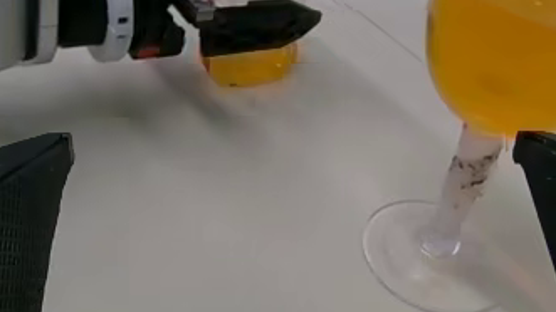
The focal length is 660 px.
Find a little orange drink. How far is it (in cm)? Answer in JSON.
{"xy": [252, 66], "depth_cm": 39.8}
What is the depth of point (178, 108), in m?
0.38
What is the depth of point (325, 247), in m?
0.31
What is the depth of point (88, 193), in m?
0.32
